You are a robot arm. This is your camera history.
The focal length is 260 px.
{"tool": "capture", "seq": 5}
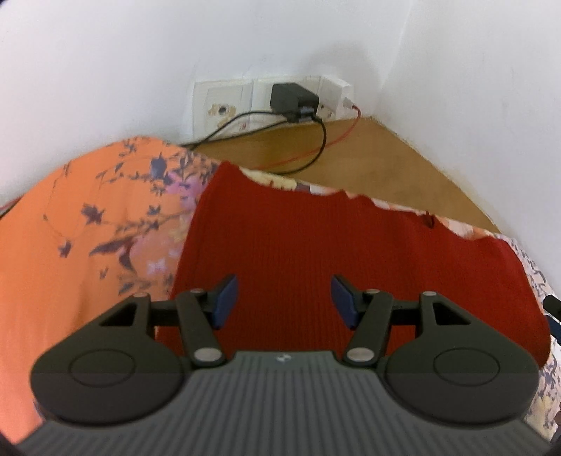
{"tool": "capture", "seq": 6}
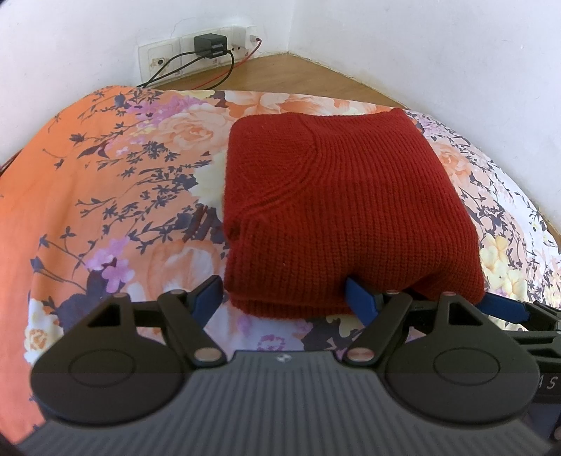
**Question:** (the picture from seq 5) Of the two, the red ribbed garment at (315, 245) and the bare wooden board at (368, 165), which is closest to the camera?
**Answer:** The red ribbed garment, I think.

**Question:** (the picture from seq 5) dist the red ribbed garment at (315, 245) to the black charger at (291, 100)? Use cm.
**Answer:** About 20.9 cm.

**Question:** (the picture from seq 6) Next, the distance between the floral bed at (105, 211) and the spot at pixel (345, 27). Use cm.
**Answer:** Straight line: 62.4 cm.

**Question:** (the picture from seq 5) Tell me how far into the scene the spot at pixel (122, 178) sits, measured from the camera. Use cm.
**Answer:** Roughly 24.7 cm.

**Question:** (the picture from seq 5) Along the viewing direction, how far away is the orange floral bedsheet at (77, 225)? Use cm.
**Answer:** Close to 21.1 cm.

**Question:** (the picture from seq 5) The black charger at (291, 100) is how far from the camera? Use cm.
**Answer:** The camera is 33.6 cm from the black charger at (291, 100).

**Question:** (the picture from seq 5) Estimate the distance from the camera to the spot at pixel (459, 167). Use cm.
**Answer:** Estimated at 44.1 cm.

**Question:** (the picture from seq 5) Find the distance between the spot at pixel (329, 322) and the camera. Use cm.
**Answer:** 19.8 cm.

